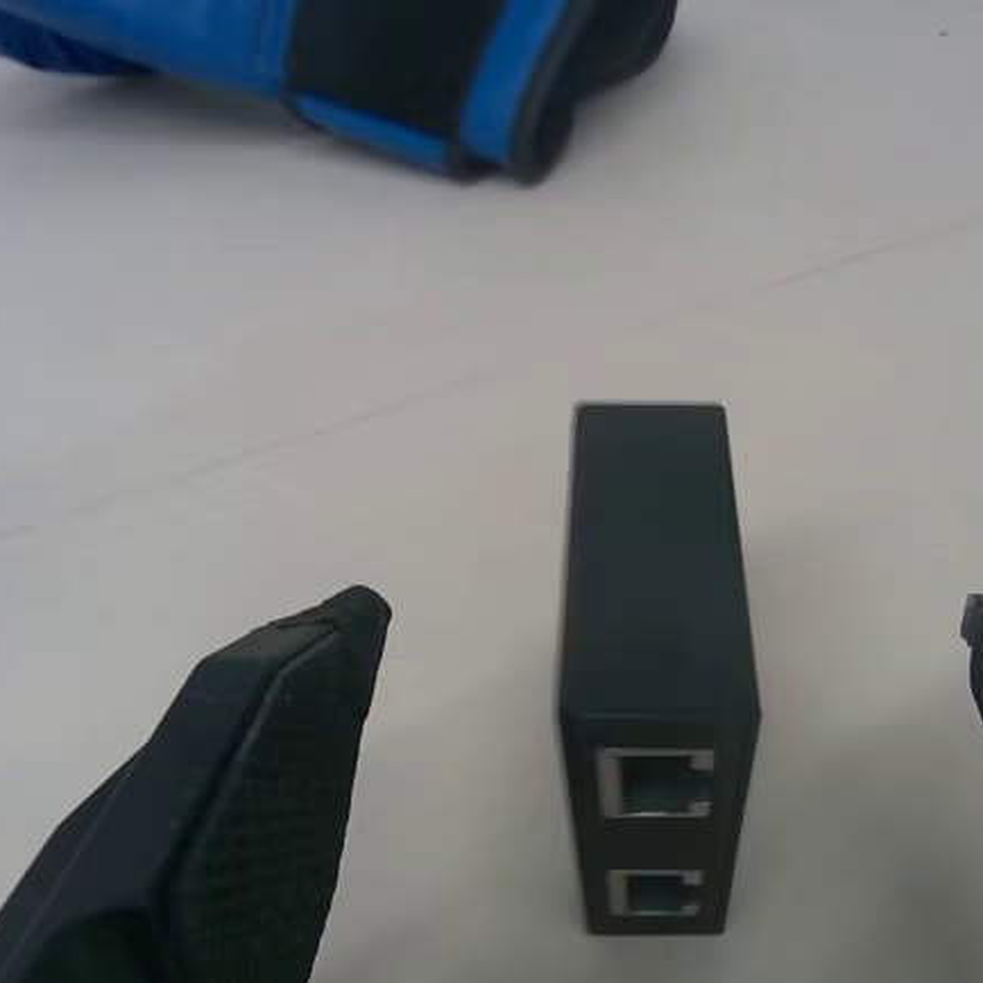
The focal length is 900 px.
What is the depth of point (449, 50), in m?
0.252
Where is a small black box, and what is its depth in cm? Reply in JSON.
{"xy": [660, 680], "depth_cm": 8.7}
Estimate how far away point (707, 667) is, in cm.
8.8
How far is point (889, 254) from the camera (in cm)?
21.8
